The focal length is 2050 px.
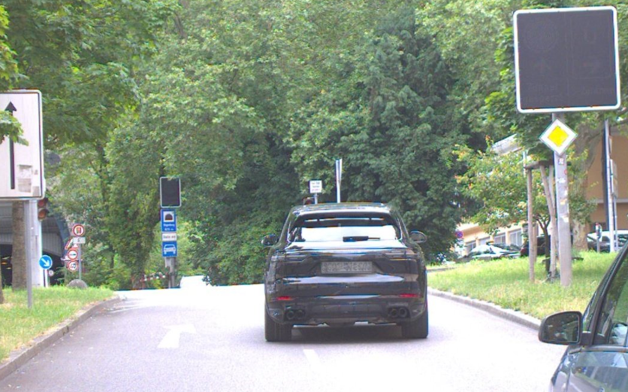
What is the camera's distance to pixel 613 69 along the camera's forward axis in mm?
30891

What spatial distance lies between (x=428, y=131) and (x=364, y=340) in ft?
142

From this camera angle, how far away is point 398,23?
7129 centimetres

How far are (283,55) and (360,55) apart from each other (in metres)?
2.70

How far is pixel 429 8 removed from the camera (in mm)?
71203

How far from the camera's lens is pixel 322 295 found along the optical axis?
77.6 ft

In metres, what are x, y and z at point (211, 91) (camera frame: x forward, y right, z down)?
(70.45, -3.53, -3.55)

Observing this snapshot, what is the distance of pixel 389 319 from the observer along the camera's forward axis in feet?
77.7

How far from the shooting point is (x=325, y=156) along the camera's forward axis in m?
69.9

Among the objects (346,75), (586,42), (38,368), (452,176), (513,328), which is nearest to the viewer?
(38,368)

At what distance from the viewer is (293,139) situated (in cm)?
7569

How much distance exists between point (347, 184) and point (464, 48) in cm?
652

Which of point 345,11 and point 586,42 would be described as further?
point 345,11

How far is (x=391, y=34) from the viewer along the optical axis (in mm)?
71548

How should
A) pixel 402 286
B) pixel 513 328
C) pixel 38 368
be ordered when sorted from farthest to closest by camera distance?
pixel 513 328
pixel 402 286
pixel 38 368

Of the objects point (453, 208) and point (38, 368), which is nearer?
point (38, 368)

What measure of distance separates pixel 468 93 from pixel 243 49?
8.18 metres

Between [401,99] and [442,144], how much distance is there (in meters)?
2.24

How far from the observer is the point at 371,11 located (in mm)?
72226

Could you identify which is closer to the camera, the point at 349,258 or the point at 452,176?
the point at 349,258

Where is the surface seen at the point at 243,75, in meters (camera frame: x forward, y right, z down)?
(71.82, -2.46, -4.19)

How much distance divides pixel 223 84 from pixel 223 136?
8.30 feet

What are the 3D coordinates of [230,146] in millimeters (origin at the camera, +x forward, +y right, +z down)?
(75117, -3062, -1811)
